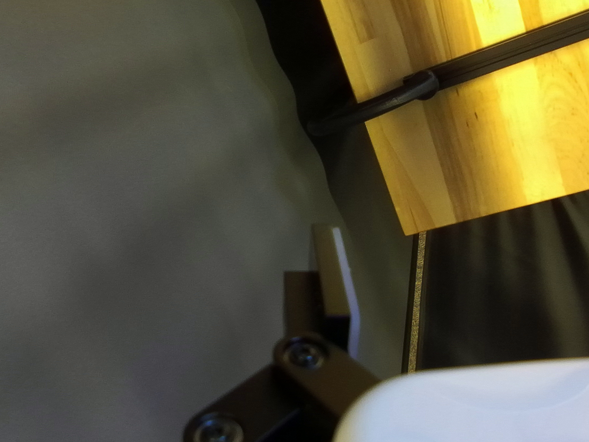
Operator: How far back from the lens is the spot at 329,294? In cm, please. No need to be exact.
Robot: About 11 centimeters.
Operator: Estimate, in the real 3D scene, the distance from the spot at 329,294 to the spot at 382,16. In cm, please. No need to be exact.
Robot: About 48 centimeters.
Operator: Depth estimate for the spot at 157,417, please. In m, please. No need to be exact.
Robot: About 0.33 meters.
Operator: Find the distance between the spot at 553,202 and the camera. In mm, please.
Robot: About 709 millimeters.
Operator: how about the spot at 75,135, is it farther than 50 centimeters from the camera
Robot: No.
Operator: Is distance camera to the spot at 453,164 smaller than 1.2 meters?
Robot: Yes.
